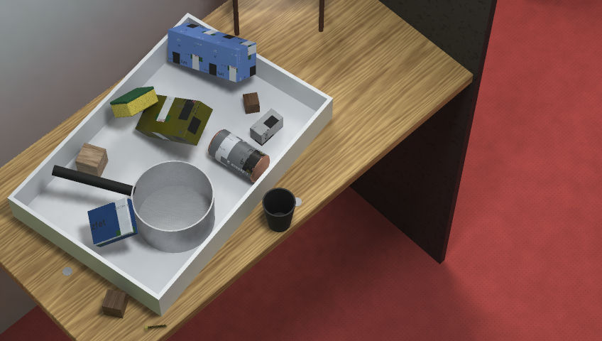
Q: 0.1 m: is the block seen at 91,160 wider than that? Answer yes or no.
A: no
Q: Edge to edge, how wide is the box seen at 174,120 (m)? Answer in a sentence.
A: The span of the box seen at 174,120 from edge to edge is 0.09 m.
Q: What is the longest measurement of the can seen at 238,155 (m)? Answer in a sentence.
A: The real-world length of the can seen at 238,155 comes to approximately 0.13 m.
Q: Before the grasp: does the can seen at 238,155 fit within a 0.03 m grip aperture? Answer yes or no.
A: no
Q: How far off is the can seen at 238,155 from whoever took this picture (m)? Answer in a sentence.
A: The depth at the can seen at 238,155 is 2.88 m.
